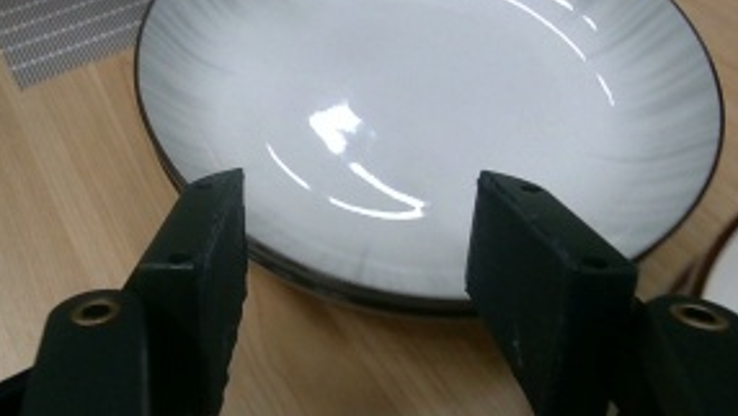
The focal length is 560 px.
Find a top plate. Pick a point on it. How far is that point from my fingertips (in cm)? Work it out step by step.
Where the fingertips would meet: at (347, 223), depth ≈ 11.2 cm
Top plate: at (406, 40), depth ≈ 22.2 cm
Forward = object depth − fingertip depth = 22.2 − 11.2 = 11.0 cm
Right of the fingertips ≈ 3.2 cm
Down from the fingertips ≈ -6.6 cm
Distance = √(forward² + right² + down²) = √(11.0² + 3.2² + (-6.6)²) = 13.2 cm
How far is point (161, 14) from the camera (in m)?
0.187
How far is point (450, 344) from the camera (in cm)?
16.3
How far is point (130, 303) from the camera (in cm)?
6.9
